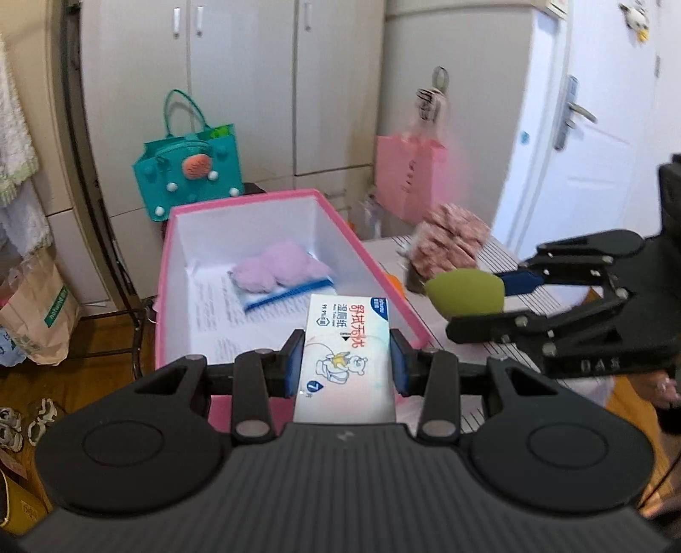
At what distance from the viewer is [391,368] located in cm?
13.4

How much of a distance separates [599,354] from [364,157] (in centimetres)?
124.6

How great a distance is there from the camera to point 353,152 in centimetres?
121.9

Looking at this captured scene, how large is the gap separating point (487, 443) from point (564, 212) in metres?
1.099

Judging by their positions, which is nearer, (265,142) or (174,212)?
(174,212)

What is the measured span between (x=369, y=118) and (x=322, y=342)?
47.00 inches

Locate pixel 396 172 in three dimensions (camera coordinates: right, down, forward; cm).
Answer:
(17.6, -29.8, 102.4)

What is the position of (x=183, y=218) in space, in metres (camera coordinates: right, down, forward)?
(-0.213, -0.057, 0.381)

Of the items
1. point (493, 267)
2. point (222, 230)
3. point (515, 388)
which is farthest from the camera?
point (493, 267)

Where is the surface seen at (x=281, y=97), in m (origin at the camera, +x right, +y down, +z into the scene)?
(-0.211, -0.555, 0.956)

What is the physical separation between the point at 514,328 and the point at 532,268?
0.060m

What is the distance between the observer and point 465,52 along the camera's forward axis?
0.703m

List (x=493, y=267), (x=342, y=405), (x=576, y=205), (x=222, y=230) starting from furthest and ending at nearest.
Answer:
(x=576, y=205), (x=493, y=267), (x=222, y=230), (x=342, y=405)

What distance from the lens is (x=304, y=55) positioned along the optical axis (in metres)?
0.901

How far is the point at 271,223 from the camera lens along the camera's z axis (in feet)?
1.428

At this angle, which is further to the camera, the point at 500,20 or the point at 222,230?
the point at 500,20

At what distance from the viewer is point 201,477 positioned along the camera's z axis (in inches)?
1.62

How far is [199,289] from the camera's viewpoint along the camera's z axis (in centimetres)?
40.4

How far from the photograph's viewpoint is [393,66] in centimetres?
103.1

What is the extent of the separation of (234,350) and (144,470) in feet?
1.024

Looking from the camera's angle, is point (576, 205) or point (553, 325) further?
point (576, 205)

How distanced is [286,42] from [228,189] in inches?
20.79

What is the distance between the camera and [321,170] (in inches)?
47.29
